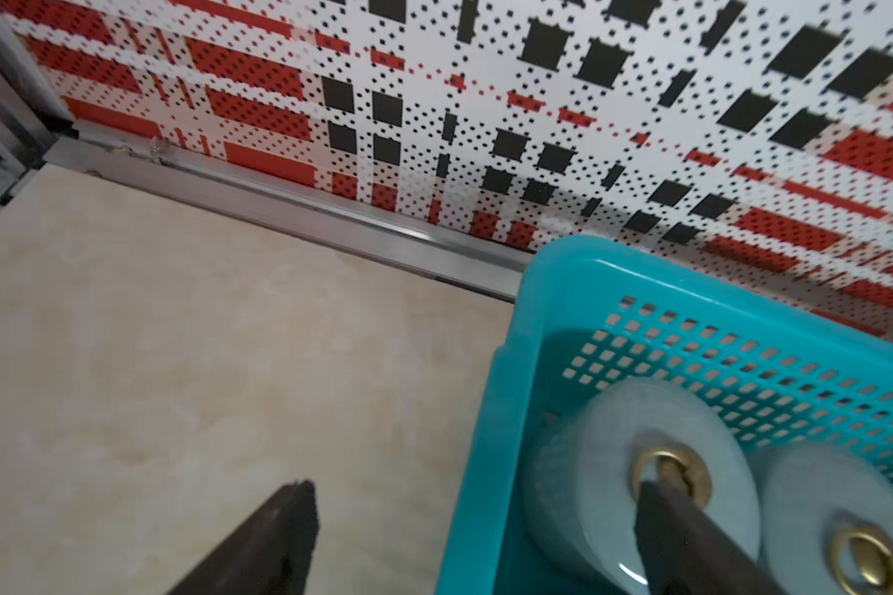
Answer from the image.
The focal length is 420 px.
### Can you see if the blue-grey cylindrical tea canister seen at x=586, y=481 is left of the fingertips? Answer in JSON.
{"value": false}

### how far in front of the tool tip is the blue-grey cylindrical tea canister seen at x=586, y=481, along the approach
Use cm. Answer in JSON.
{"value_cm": 4.3}

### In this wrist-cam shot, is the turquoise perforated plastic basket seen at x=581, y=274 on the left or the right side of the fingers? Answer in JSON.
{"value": "right"}

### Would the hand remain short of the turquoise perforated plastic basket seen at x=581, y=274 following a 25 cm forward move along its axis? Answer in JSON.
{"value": false}

